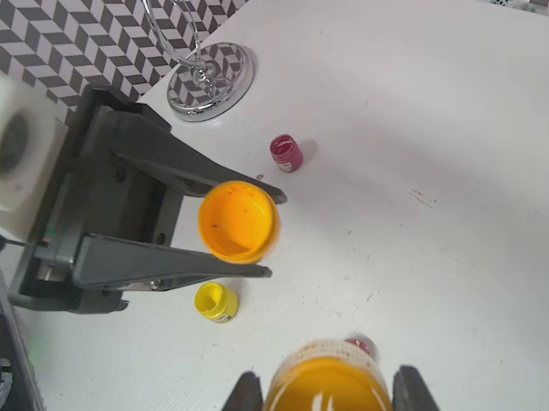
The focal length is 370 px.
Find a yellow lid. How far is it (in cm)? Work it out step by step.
Location: (236, 214)
Opposite edges: (198, 222), (279, 222)
Apparent size = 279 − 198 = 81 px
Actual size ≈ 3.3 cm
Depth = focal length × actual size / apparent size = 370 × 3.3 / 81 = 15.1 cm
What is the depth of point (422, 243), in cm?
36.1
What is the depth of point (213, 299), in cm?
37.2
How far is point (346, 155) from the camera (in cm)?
44.8
